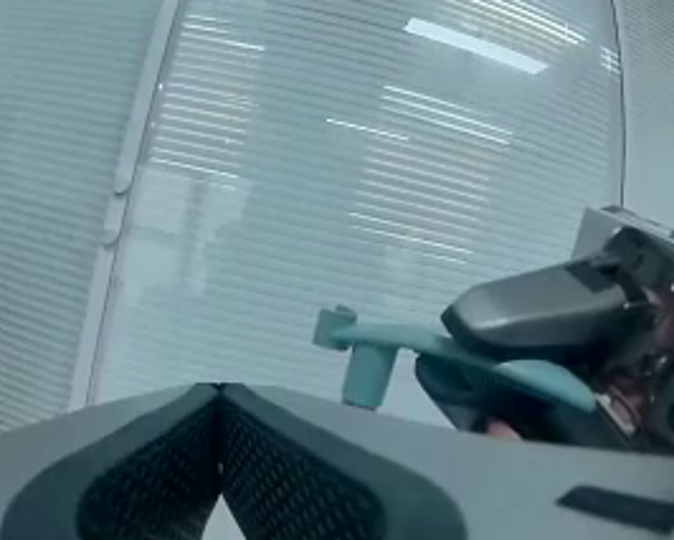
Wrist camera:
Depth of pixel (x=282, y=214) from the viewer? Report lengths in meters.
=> That's 0.699 meters.
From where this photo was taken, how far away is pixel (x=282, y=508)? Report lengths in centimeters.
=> Close to 8.6 centimeters.
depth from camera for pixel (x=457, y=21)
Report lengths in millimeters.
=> The camera is 763 millimeters from pixel (x=457, y=21).
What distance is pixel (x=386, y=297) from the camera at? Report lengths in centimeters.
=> The depth is 77.0 centimeters.
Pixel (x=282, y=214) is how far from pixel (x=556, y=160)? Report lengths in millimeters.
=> 643 millimeters
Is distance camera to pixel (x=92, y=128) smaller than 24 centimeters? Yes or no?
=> No
